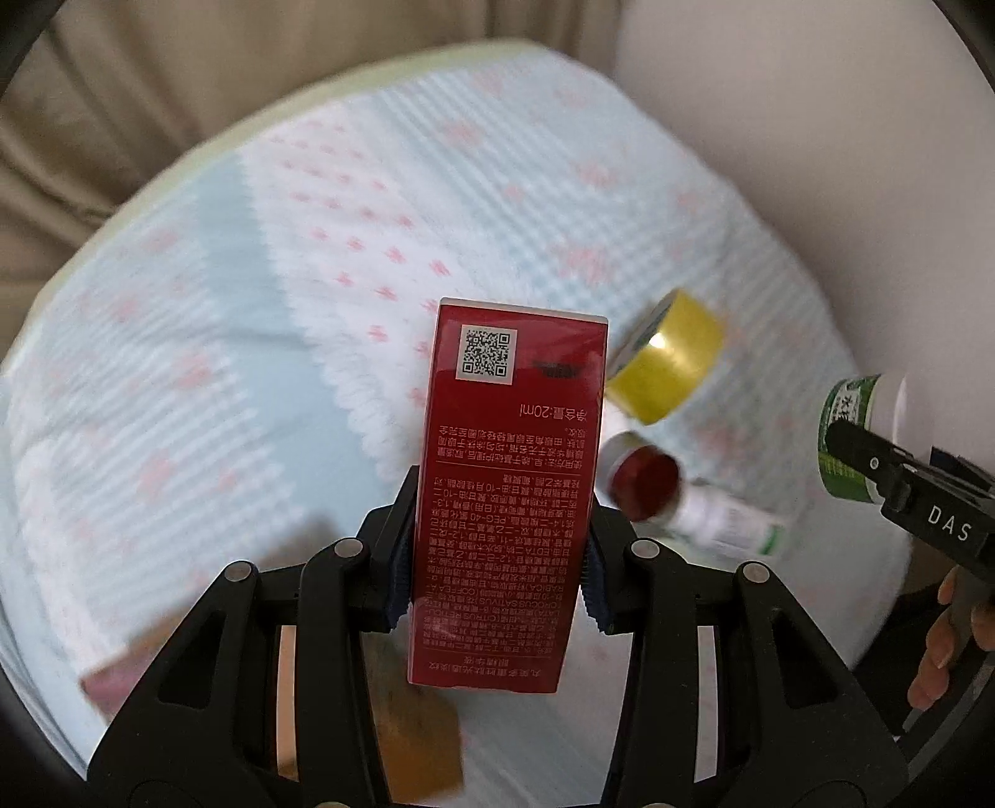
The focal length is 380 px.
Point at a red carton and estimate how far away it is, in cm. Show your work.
Location: (513, 416)
Opposite edges: (419, 490), (589, 507)
Size in pixels = √((589 − 419)² + (507 − 490)²) = 171 px
Actual size ≈ 4.3 cm
Distance = focal length × actual size ÷ size in pixels = 380 × 4.3 ÷ 171 = 9.6 cm
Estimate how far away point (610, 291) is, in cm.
31.2
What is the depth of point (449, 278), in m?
0.303
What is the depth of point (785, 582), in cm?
24.1
